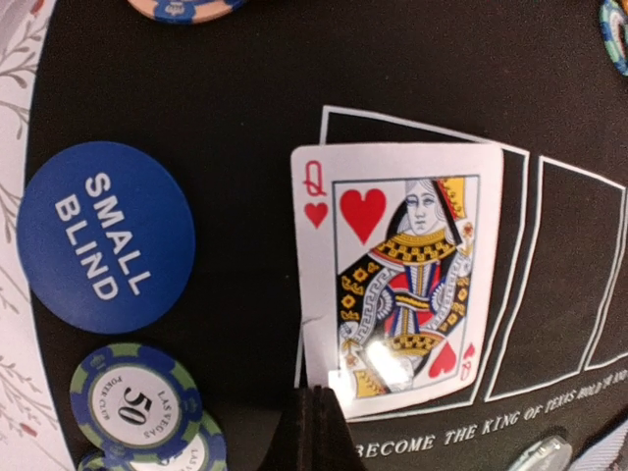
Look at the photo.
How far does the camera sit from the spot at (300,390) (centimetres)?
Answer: 8.7
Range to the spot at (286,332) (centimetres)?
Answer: 8.8
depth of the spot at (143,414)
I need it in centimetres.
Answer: 7.9
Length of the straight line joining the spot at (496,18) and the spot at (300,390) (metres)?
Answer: 0.132
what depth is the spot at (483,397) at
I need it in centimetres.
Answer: 10.9
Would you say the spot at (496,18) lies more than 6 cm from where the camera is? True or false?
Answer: true
